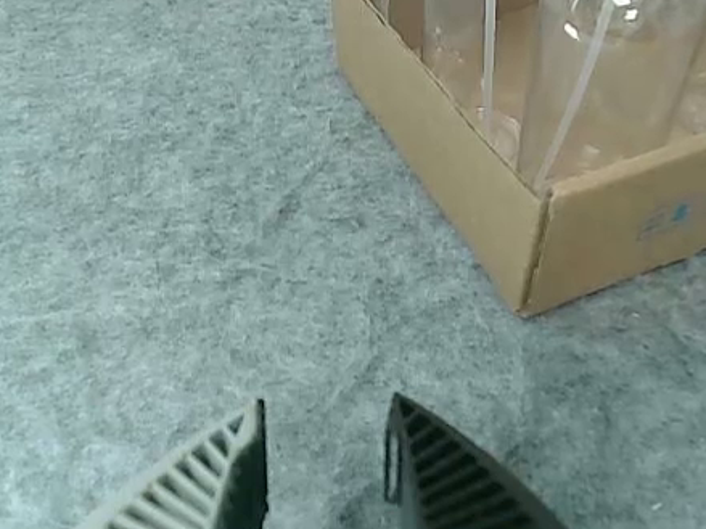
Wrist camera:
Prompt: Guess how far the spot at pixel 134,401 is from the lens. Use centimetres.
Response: 22.2

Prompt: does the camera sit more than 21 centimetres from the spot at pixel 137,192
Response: yes

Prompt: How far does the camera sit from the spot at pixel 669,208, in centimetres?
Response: 21.1

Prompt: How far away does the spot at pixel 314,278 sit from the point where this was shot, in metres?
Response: 0.250

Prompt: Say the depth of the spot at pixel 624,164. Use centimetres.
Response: 19.2

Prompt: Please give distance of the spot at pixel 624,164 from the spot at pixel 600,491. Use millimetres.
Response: 87

